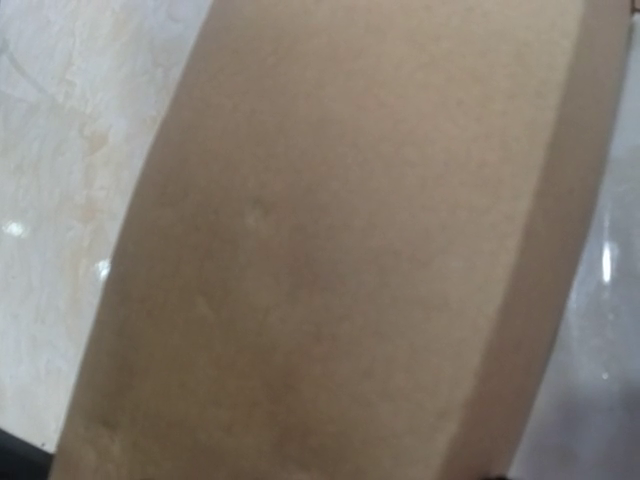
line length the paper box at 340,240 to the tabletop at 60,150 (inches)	9
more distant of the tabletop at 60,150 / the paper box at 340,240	tabletop
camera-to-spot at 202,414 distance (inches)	4
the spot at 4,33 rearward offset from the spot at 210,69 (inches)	11
